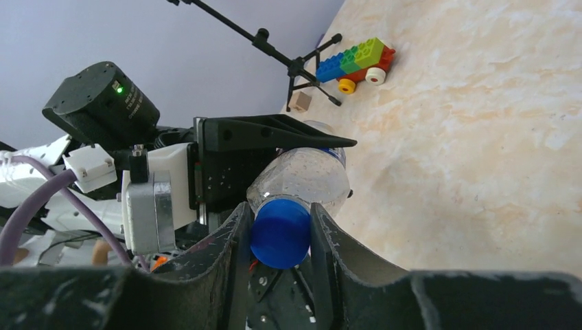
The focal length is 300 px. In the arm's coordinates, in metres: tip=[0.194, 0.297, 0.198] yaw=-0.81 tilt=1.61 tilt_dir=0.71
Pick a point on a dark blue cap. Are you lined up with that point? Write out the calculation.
Dark blue cap: at (281, 232)
Spot straight below the gripper: (467, 296)
Offset right in the picture ≈ 0.000 m
Offset up in the picture ≈ -0.016 m (measured in the arm's xy plane; from this camera angle, the point appears above the landing spot)
Picture right, in the arm's axes = (cos(yaw), sin(yaw)) = (cos(-0.81), sin(-0.81)) = (0.689, -0.724)
Picture up, in the arm's axes = (-sin(yaw), cos(yaw)) = (0.724, 0.689)
Move = offset right × picture right + offset up × picture up = 0.000 × (0.689, -0.724) + (-0.016) × (0.724, 0.689) = (-0.012, -0.011) m
Target = tip + move = (0.194, 0.297) + (-0.012, -0.011) = (0.182, 0.286) m
Length of the move = √((-0.012)² + (-0.011)²) = 0.016 m
Lined up (within 0.02 m)? 0.016 < 0.02, so yes
